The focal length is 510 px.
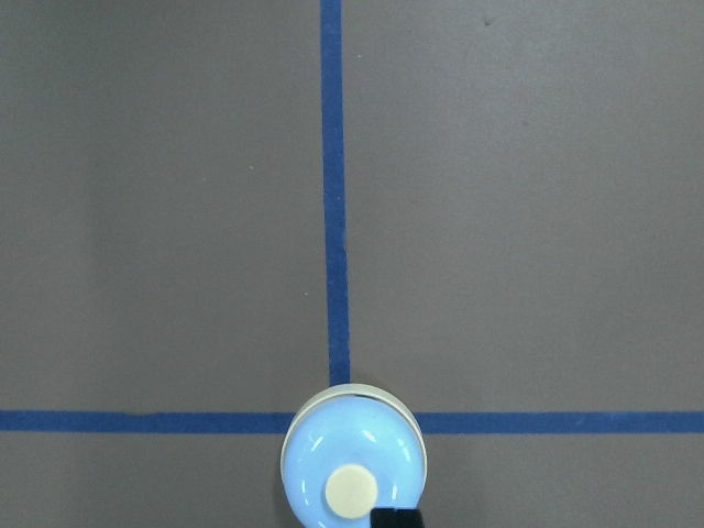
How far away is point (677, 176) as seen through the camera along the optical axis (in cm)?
23.2

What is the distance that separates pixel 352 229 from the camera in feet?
0.777

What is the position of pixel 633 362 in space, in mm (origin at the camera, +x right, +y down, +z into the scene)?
(128, 46, 231)

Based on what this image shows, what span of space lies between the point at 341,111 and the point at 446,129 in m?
0.049

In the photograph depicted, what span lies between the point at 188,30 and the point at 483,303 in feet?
0.623

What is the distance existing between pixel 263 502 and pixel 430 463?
0.079 meters

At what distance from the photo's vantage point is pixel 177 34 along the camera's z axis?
0.242 metres

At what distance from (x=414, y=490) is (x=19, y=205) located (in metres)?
0.223

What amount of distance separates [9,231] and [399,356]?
0.196m

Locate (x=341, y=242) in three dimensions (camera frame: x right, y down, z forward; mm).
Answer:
(-5, -9, 237)

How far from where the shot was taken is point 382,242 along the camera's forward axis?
9.30 inches

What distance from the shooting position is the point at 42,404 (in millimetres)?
240

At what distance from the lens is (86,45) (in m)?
0.244

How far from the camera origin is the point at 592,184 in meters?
0.233

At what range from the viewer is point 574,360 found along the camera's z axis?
0.759 ft

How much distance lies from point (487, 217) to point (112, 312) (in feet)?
0.596

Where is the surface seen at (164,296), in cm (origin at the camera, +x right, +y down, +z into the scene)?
(-8.9, 1.6, 23.9)

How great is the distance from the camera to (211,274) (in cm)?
23.9
